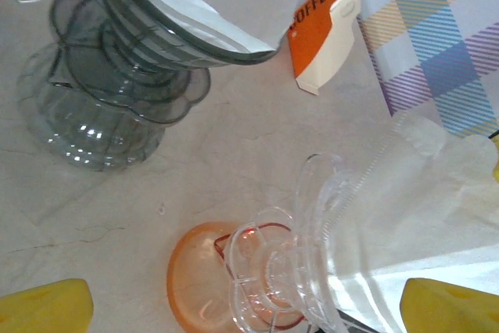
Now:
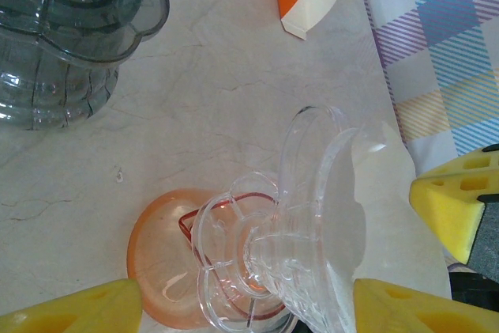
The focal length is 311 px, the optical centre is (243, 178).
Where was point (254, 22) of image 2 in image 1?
[273, 82]
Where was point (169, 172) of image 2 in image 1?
[201, 207]
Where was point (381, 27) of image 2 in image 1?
[388, 80]
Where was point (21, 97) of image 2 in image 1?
[99, 147]
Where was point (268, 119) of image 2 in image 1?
[286, 163]
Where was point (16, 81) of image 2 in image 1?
[98, 135]
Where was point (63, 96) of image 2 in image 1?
[127, 146]
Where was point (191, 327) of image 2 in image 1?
out of view
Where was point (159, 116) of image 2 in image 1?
[194, 161]
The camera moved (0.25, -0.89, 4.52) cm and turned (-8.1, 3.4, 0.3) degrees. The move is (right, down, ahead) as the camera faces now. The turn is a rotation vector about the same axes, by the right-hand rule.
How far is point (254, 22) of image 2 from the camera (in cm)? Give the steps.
Match in image 1: (273, 82)
Lens distortion: small
With the camera's turn undone = (273, 82) rotated by (8.1, -3.4, -0.3) degrees = (255, 32)
Shift in y = 32 - 22 = 10 px
Pixels from centre = 32 - 178 = -146 px
Depth = (focal length × move down - pixels from centre × move ahead) / shift = (311 × (-0.89) - (-146) × 4.52) / 10 = (-276.79 - (-659.92)) / 10 = 383.13 / 10 = 38.3 cm
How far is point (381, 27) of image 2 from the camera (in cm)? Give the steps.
Match in image 1: (388, 80)
Lens distortion: small
With the camera's turn undone = (388, 80) rotated by (8.1, -3.4, -0.3) degrees = (373, 32)
Shift in x = 373 - 381 = -8 px, too small to triangulate
Depth by eye ≈ 69.0 cm
